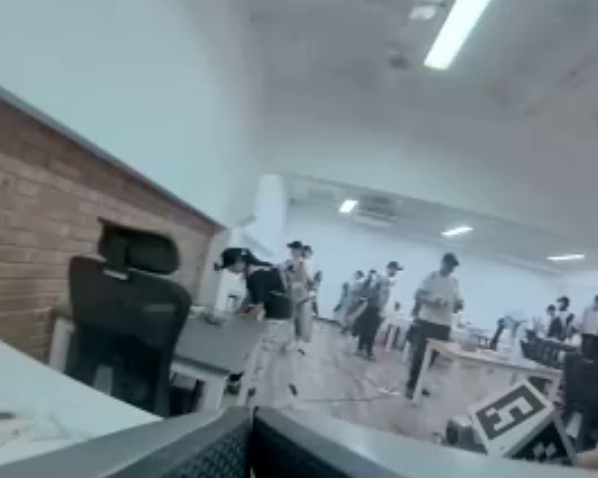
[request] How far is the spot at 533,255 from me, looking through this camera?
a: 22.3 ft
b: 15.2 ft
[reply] b
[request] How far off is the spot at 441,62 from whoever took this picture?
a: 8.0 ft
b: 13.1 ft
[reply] a
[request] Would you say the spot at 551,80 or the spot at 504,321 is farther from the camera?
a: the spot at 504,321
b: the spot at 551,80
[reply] a
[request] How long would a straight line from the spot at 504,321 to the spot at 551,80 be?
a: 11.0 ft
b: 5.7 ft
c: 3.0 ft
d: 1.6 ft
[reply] a
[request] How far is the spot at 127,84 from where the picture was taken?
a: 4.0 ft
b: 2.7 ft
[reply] a
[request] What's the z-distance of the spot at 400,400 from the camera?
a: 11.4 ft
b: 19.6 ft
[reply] a
